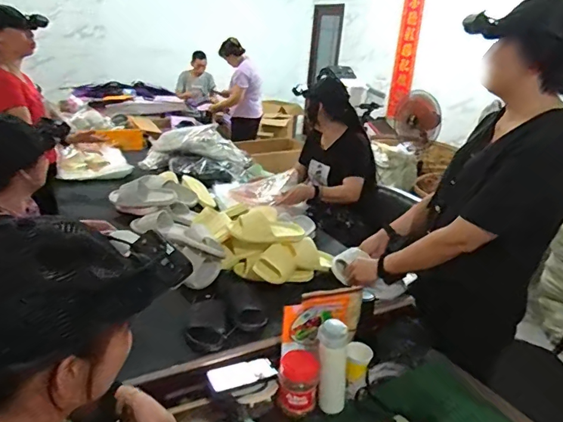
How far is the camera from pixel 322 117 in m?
1.920

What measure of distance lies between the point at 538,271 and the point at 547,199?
1395 millimetres

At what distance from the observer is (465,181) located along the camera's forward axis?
3.623 feet

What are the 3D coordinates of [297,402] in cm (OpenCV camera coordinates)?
(3.6, 42.3, 94.8)

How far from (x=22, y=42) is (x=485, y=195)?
1697 millimetres

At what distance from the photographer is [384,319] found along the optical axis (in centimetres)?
121.2

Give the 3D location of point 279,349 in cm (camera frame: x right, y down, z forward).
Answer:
(-0.5, 33.8, 104.8)

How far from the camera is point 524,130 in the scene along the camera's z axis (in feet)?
3.269

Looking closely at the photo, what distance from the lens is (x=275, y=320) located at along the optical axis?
1094mm

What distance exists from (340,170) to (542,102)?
992mm

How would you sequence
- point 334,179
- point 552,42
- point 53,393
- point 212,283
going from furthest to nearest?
point 334,179
point 212,283
point 552,42
point 53,393

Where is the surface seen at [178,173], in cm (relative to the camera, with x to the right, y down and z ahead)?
(-44.5, -16.0, 184.9)

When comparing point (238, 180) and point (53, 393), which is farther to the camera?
point (238, 180)

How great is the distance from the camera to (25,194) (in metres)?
1.106

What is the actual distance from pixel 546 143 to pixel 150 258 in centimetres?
88.5

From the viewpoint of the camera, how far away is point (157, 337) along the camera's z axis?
98.3cm

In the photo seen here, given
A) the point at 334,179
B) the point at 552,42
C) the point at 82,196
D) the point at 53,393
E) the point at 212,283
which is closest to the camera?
the point at 53,393

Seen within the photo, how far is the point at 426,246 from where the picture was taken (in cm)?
108.5

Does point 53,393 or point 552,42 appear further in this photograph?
point 552,42

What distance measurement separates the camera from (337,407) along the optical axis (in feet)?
3.225

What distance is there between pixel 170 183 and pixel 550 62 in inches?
50.84

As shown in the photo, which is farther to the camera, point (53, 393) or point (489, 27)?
point (489, 27)

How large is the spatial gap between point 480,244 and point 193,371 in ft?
2.379
